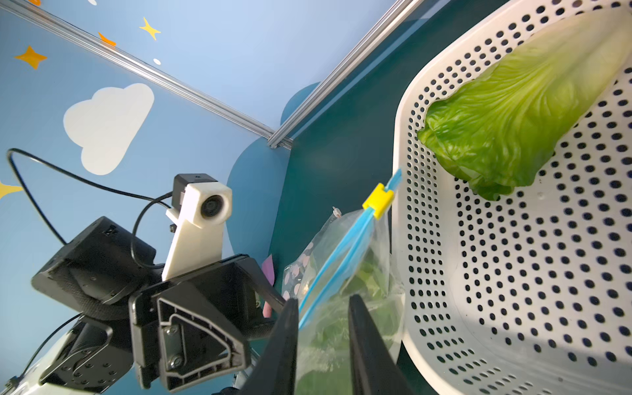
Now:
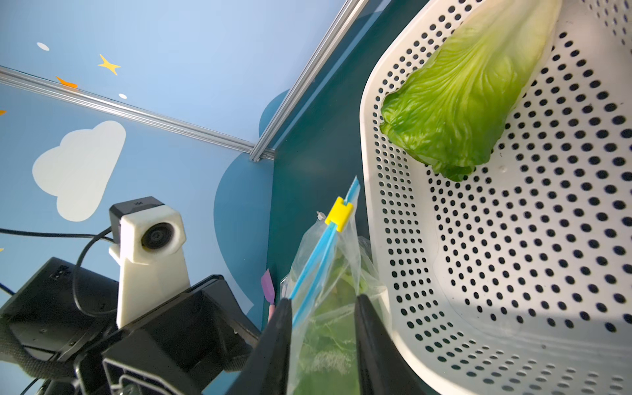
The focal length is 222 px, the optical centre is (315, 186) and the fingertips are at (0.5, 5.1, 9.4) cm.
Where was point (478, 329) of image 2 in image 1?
[490, 350]
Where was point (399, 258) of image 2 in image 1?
[417, 265]
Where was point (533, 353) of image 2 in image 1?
[547, 384]
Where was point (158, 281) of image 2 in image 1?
[200, 247]
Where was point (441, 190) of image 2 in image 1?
[469, 207]
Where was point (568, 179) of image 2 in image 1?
[613, 217]
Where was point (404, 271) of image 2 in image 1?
[421, 279]
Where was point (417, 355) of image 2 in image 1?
[429, 363]
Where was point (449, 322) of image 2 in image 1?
[460, 338]
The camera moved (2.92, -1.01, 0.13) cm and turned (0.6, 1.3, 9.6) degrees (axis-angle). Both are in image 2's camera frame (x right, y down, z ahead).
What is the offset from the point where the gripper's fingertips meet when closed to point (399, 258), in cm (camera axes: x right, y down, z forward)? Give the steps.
In image 1: (417, 265)
Lens distortion: small
With the camera's turn undone = (417, 265) rotated by (-0.6, -1.3, -9.6) degrees = (423, 249)
Shift in x = 423 - 399 = 24 px
Pixels from centre = 423 - 315 = 108 px
Depth = (focal length · move right - pixels from centre · move ahead) / shift = (222 · 2.92 - 108 · 0.13) / 24 = (648.24 - 14.04) / 24 = 634.2 / 24 = 26.4 cm
Right of the camera ≈ 10.0 cm
Down from the camera ≈ 8.0 cm
Offset = (right, down, depth) - fingertips = (10.0, 8.0, 26.4) - (0.5, 5.1, 9.4) = (9.5, 2.9, 17.0) cm
Between the fingers? no
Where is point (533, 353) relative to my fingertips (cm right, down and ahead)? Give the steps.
In image 1: (547, 384)
Lens distortion: small
With the camera's turn undone = (547, 384) rotated by (-0.6, -1.3, -9.6) degrees = (568, 343)
Shift in x = 568 - 533 = 35 px
Pixels from centre = 568 - 315 = 253 px
Depth = (focal length · move right - pixels from centre · move ahead) / shift = (222 · 2.92 - 253 · 0.13) / 35 = (648.24 - 32.89) / 35 = 615.35 / 35 = 17.6 cm
Right of the camera ≈ 17.3 cm
Down from the camera ≈ 12.5 cm
Offset = (right, down, depth) - fingertips = (17.3, 12.5, 17.6) - (0.5, 5.1, 9.4) = (16.8, 7.4, 8.2) cm
Between the fingers? no
